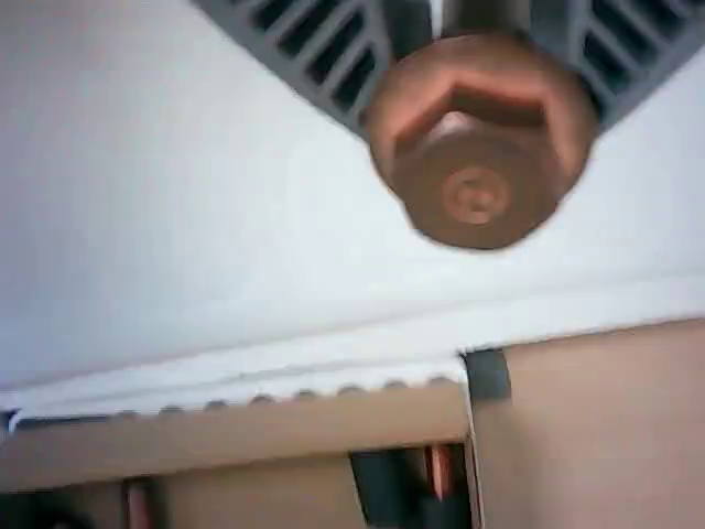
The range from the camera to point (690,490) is 11.9 inches.
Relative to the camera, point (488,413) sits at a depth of 12.2 inches.
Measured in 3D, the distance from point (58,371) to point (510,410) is 11.1 inches.
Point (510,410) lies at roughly 12.3 inches from the camera.
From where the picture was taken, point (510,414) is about 12.3 inches away.
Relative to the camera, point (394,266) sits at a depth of 12.8 inches.
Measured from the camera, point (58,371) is 12.4 inches away.
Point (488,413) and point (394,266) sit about 4.2 inches from each other.
